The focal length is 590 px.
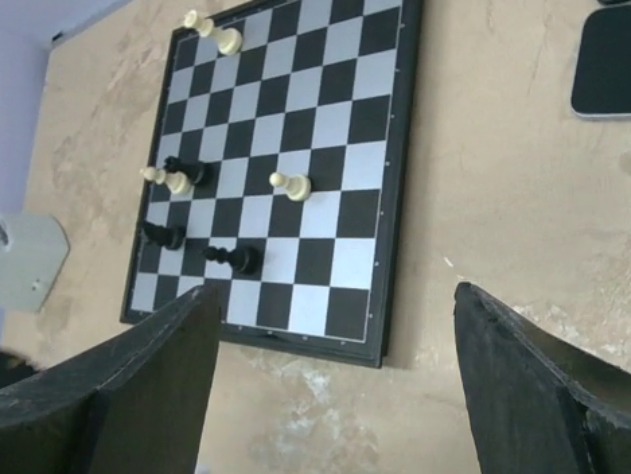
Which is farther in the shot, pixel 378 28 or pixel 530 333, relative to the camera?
pixel 378 28

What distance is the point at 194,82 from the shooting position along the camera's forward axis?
58.9 centimetres

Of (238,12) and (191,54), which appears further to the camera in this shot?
(191,54)

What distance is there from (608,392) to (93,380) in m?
0.073

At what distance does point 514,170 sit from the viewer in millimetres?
369

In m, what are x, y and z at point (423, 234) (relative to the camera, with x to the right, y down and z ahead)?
(0.075, -0.002, 0.405)

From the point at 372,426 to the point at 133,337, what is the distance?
12.82 inches

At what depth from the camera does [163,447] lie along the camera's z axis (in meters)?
0.106

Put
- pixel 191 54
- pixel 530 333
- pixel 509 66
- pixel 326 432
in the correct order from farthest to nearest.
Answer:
pixel 191 54, pixel 326 432, pixel 509 66, pixel 530 333

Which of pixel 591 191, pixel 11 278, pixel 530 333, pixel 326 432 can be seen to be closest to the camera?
pixel 530 333

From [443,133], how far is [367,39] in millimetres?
101

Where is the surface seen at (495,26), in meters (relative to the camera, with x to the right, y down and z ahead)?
(0.126, -0.146, 0.397)

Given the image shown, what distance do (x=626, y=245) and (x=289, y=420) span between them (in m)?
0.271

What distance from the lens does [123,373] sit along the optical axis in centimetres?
8.9

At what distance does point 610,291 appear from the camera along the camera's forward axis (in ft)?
1.045

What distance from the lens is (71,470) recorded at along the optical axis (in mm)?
71

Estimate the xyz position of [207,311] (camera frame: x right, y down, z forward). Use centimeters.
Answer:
(-2.5, 1.7, 13.8)

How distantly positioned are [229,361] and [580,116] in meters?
0.337

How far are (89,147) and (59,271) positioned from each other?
16.0 centimetres

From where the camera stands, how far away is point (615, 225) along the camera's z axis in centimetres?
32.3

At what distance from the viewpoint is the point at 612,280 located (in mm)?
319

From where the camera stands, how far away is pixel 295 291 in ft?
1.459
